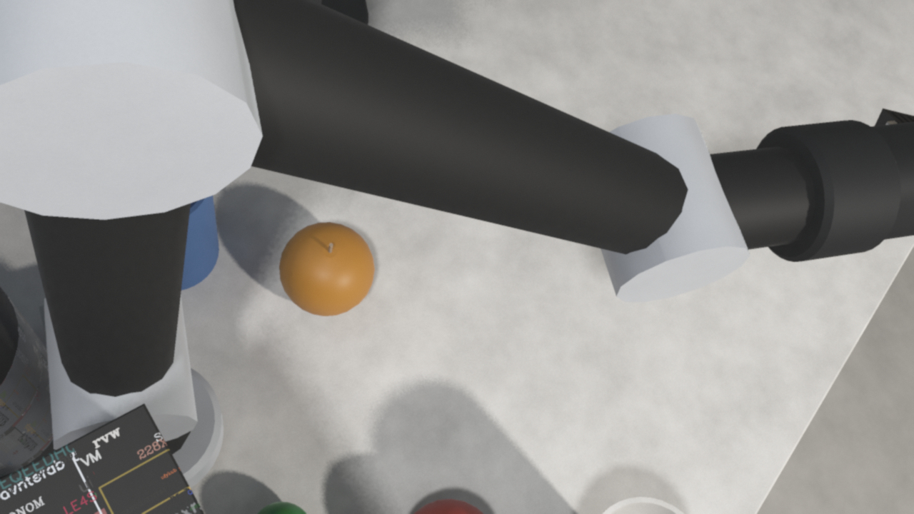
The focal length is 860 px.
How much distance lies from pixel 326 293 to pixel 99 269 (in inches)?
12.11

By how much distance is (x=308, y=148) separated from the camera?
0.758 feet

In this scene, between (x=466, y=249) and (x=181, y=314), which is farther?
(x=466, y=249)

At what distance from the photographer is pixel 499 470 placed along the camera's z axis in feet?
1.96

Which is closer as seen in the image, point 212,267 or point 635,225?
point 635,225

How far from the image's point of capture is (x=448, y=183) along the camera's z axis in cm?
27.5

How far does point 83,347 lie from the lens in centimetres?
33.0

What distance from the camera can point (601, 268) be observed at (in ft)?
2.23

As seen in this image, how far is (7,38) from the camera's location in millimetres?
163

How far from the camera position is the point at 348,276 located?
573 mm

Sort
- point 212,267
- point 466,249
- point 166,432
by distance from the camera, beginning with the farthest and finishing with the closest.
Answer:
point 466,249 → point 212,267 → point 166,432

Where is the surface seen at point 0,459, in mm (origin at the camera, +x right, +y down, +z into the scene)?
(-250, 111, 469)

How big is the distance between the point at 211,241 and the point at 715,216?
1.120 ft

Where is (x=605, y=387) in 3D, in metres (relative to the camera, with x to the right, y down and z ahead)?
(0.110, 0.097, 0.638)

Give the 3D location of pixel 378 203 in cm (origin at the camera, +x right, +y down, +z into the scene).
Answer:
(-6.1, -4.1, 66.2)

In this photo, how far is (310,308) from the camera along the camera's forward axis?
1.910 ft

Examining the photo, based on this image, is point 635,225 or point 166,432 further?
point 166,432

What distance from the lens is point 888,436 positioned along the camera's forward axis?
135.3 cm

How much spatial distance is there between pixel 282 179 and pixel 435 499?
26.4 centimetres

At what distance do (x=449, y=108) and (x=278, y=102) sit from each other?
0.06m

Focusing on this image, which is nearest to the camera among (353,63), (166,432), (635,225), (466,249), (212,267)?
(353,63)

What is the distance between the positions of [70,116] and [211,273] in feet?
1.48

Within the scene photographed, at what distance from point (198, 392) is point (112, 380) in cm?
18.3
